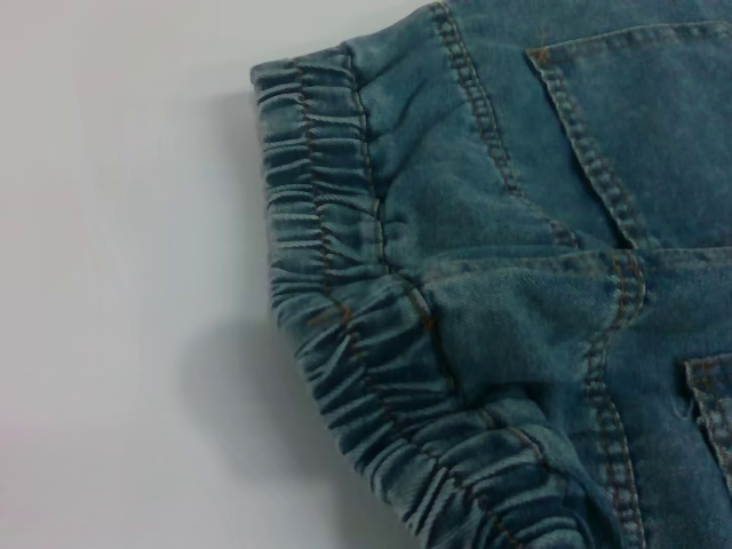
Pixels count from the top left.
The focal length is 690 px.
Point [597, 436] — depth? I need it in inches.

10.4 inches

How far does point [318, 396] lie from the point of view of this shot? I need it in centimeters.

24.6 centimeters

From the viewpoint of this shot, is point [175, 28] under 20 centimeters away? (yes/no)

no

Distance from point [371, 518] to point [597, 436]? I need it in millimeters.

91 millimeters

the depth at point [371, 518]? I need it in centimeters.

24.3 centimeters

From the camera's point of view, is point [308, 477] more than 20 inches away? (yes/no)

no

